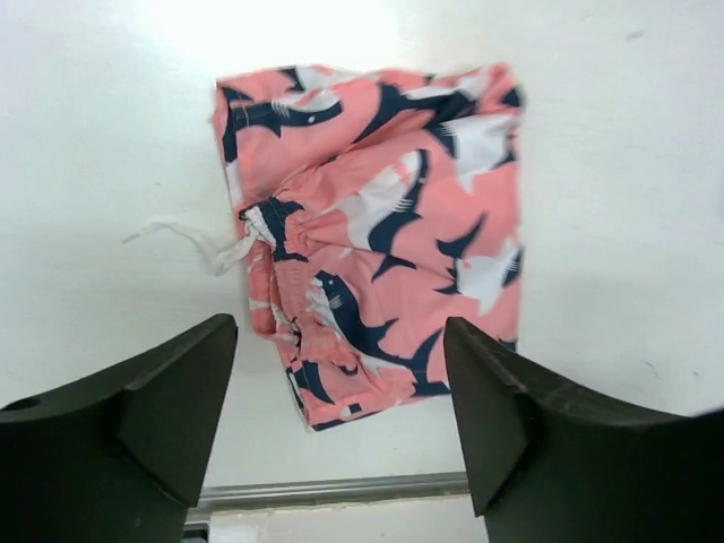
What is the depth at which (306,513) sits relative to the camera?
46.7cm

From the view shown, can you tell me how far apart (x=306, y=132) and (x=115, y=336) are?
0.228 metres

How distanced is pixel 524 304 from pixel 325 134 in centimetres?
27.5

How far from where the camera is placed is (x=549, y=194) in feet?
1.409

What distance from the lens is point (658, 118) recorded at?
435 mm

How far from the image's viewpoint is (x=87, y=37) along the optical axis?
0.987ft

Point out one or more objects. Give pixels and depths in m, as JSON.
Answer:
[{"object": "white drawstring", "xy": [232, 253], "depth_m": 0.368}]

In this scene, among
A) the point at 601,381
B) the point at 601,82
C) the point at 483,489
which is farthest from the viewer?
the point at 601,381

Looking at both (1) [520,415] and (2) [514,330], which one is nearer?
(1) [520,415]

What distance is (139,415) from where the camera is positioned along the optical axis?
0.286 feet

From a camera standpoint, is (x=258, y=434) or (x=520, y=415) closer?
(x=520, y=415)

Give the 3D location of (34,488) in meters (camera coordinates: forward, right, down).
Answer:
(0.061, -0.044, 0.029)

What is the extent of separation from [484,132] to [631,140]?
0.192 metres

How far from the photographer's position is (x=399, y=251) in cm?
34.8

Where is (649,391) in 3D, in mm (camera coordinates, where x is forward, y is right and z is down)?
(553, 370, 146)

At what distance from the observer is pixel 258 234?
1.123 feet

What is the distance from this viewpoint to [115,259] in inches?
13.73

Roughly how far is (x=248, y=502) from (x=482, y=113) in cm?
43.0
